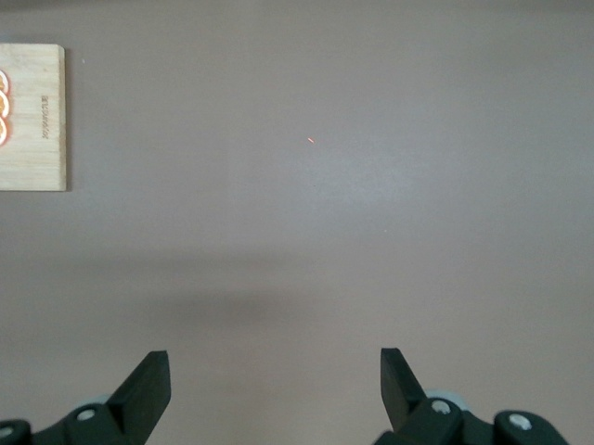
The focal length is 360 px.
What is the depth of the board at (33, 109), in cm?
57.9
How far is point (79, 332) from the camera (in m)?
0.616
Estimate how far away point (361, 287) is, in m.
0.605
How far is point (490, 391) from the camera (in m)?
0.609
